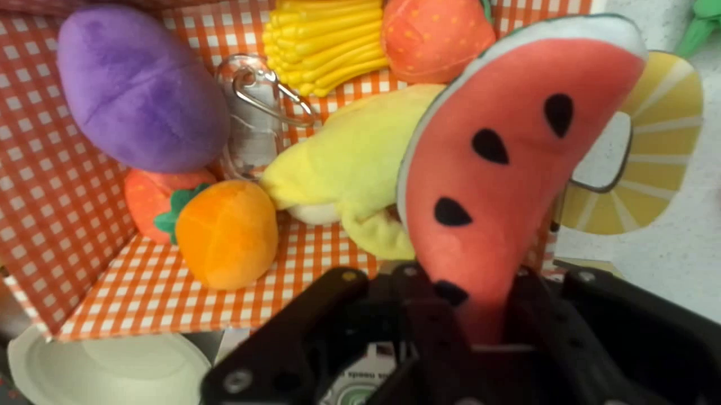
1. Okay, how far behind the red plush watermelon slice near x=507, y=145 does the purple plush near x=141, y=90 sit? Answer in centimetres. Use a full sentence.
The purple plush near x=141, y=90 sits deeper in the scene than the red plush watermelon slice near x=507, y=145, by 6.9 centimetres.
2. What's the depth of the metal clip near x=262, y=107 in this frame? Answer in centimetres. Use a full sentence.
From where the picture was taken, the metal clip near x=262, y=107 is about 23.7 centimetres away.
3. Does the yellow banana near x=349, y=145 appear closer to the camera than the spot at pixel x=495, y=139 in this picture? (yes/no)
no
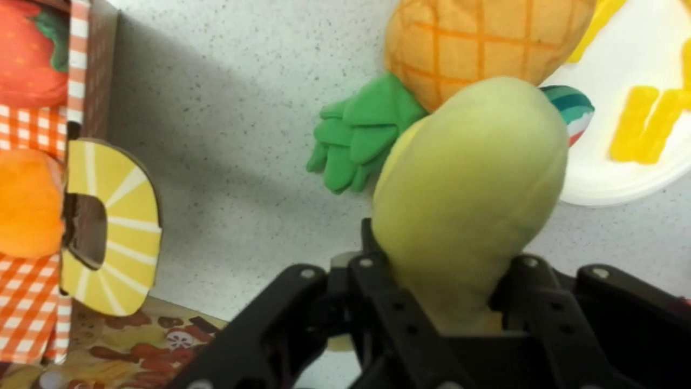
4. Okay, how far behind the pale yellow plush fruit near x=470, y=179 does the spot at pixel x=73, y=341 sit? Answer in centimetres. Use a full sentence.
The spot at pixel x=73, y=341 sits deeper in the scene than the pale yellow plush fruit near x=470, y=179, by 13.5 centimetres.
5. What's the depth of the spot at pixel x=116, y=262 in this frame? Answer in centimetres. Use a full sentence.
From where the picture was taken, the spot at pixel x=116, y=262 is about 16.2 centimetres away.
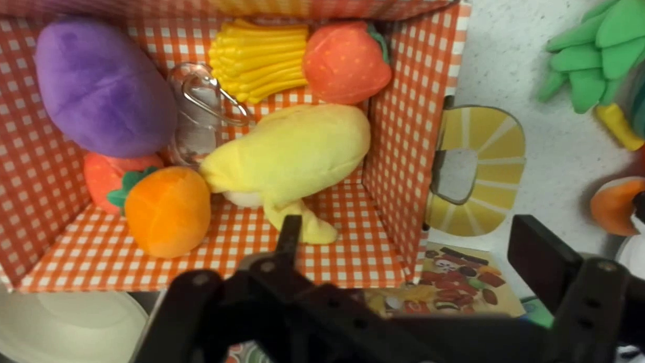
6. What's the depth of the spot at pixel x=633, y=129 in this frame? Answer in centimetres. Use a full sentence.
From where the picture was taken, the spot at pixel x=633, y=129 is about 29.3 centimetres away.
